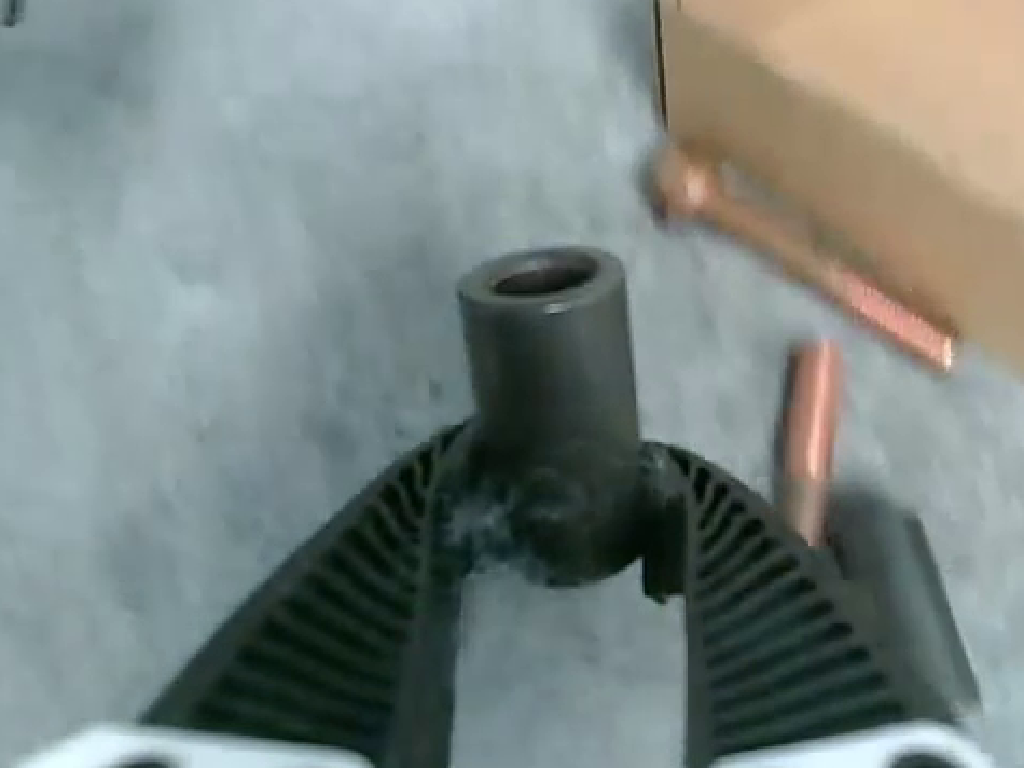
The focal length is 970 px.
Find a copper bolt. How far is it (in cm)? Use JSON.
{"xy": [813, 398], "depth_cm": 19.7}
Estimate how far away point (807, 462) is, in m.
0.190
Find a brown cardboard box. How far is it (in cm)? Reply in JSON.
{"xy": [977, 26], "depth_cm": 24.4}
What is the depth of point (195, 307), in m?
0.222
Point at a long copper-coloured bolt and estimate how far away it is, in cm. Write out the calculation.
Position in the image: (690, 188)
Edge pixels: (654, 169), (954, 341)
Span in the image = sqrt((954 - 654)^2 + (341 - 169)^2) = 346 px
Actual span: about 7.4 cm
Depth = focal length * actual span / span in the image = 970 * 7.4 / 346 = 20.7 cm
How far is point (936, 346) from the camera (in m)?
0.201
